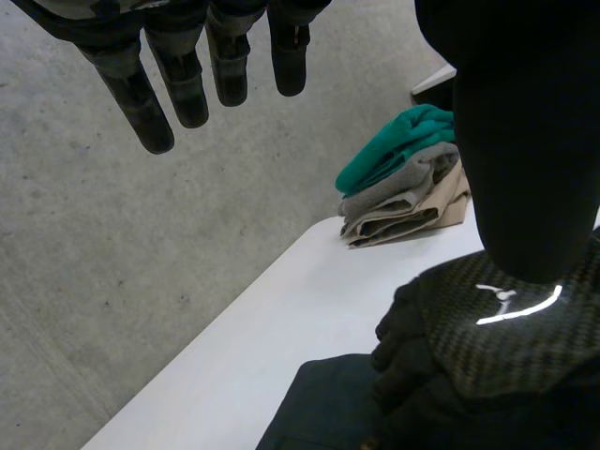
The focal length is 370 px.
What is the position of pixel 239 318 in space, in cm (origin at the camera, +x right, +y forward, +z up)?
(-11.3, 67.9, -16.7)

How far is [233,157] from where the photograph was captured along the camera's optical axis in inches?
33.69

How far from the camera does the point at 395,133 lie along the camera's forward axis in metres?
0.597

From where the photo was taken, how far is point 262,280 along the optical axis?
80.2cm

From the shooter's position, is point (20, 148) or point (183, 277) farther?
point (183, 277)

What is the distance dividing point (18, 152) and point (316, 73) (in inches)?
33.66

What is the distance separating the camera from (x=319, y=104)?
1.137 meters

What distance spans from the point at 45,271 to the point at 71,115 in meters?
0.263

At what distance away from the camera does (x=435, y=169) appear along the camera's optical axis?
1.992 feet

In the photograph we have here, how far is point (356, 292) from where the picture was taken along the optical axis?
0.550m

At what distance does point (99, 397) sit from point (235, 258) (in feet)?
1.163

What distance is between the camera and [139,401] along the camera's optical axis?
582 mm

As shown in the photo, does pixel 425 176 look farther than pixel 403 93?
No

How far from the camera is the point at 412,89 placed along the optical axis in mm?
1696

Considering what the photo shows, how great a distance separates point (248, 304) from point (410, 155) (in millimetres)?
406

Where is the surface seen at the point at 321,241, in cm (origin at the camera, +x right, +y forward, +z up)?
(4.6, 84.3, -3.0)

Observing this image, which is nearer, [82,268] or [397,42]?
[82,268]
